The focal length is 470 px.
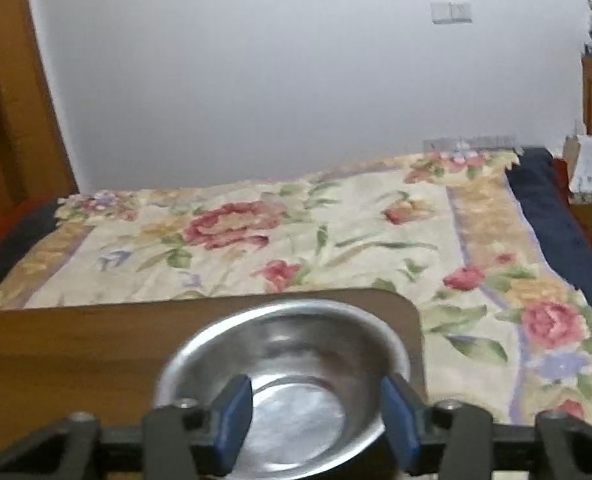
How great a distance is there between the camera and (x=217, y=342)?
27.3cm

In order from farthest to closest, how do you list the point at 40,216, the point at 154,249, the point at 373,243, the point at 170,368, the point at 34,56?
the point at 34,56, the point at 40,216, the point at 154,249, the point at 373,243, the point at 170,368

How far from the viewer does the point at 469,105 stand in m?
1.951

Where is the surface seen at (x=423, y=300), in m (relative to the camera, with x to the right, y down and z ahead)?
(0.215, 0.101, 0.782)

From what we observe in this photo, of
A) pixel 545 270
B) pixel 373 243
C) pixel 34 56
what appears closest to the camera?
pixel 545 270

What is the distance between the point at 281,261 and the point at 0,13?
1.941 meters

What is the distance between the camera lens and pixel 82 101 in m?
2.207

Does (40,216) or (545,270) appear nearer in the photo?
(545,270)

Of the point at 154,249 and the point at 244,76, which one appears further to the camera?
the point at 244,76

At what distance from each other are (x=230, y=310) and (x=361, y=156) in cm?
186.2

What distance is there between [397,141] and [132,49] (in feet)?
4.326

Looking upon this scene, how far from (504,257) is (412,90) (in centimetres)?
131.4

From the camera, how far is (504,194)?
1082mm

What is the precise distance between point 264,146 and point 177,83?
51.2cm

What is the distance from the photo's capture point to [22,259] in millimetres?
1158

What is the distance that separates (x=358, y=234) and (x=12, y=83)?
1.860m

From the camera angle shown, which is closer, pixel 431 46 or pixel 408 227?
pixel 408 227

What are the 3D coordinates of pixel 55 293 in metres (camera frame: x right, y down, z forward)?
(-0.563, 0.118, 1.009)

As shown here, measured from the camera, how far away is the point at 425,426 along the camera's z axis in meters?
0.092

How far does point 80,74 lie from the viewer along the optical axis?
2139 mm

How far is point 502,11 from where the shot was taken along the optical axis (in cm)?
172.5

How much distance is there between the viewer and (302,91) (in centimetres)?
204.4

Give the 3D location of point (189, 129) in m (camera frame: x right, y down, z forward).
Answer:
(-0.510, -0.532, 2.204)
